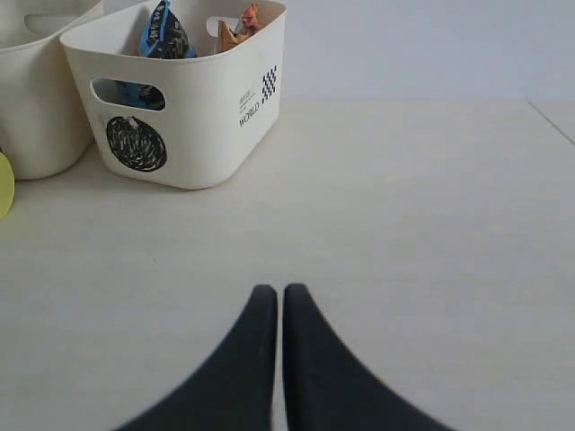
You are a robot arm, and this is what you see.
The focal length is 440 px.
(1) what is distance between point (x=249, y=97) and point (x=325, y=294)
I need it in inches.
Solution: Roughly 8.9 in in a straight line.
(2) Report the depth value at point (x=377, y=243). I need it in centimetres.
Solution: 40.1 cm.
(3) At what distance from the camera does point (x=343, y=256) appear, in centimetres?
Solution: Around 38.8 cm.
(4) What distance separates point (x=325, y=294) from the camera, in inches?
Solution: It's about 13.8 in away.
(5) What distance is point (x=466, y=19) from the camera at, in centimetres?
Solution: That's 59.3 cm.
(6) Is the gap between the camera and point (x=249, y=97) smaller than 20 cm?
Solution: No
